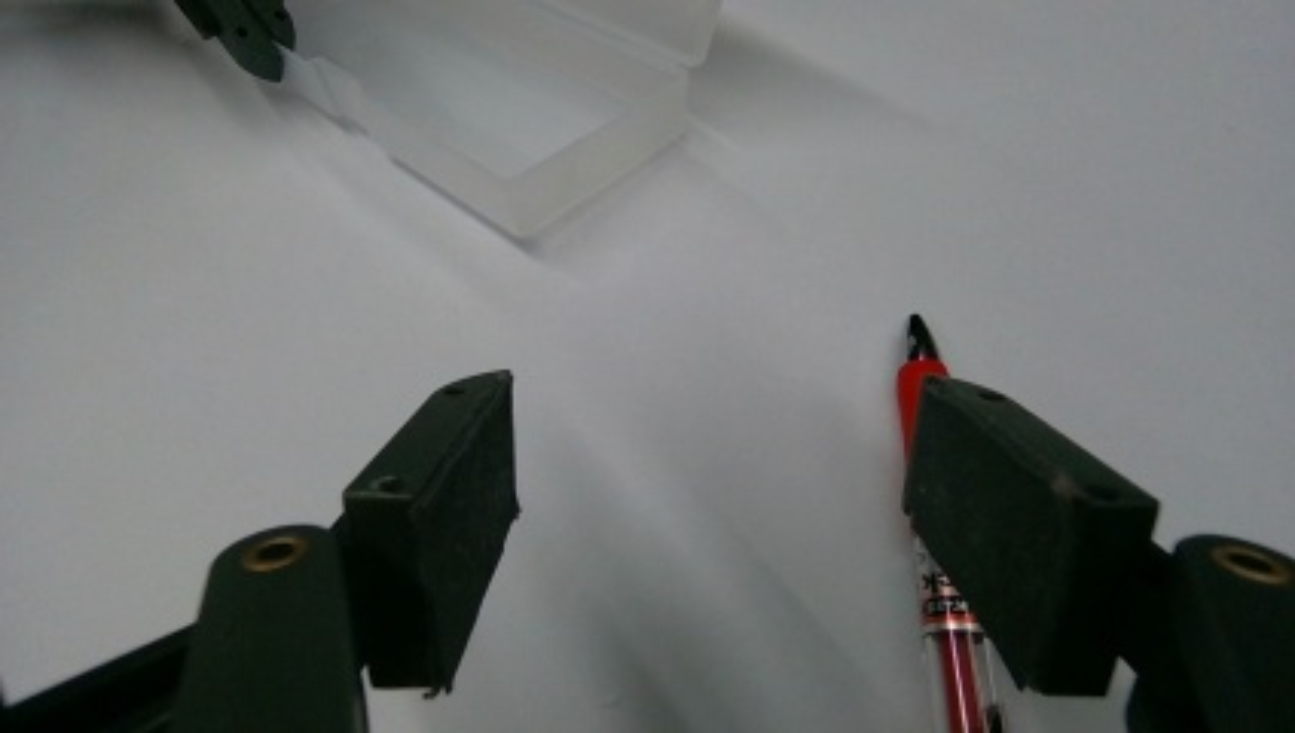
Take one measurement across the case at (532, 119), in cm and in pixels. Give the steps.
Real size ≈ 12.2 cm
Endpoints: (334, 119), (685, 119)
Apparent size = 685 - 334 = 351 px
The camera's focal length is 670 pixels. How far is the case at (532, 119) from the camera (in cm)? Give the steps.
Distance = focal length × real size / apparent size = 670 × 12.2 / 351 = 23.3 cm
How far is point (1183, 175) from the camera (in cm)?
18.9
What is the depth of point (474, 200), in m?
0.193
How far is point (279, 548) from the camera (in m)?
0.066
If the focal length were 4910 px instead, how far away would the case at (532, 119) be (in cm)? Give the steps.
Distance = focal length × real size / apparent size = 4910 × 12.2 / 351 = 170.7 cm
